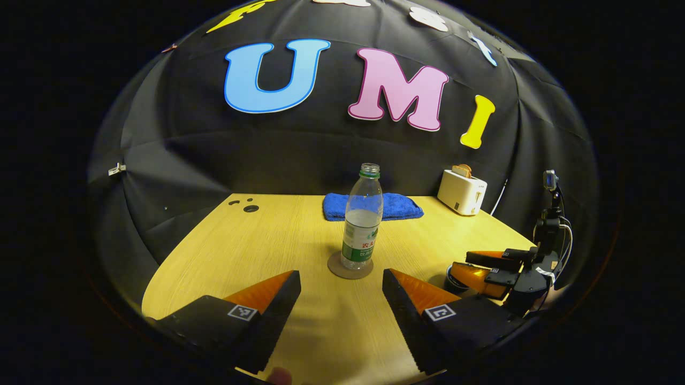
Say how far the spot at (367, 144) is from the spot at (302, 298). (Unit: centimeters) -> 53.0 cm
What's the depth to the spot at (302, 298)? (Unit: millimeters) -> 255 mm
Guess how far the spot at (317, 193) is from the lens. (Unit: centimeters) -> 64.3 cm
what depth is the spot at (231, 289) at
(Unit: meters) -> 0.232 m
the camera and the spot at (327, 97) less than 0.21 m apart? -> No
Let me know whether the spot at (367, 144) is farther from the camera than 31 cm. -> Yes
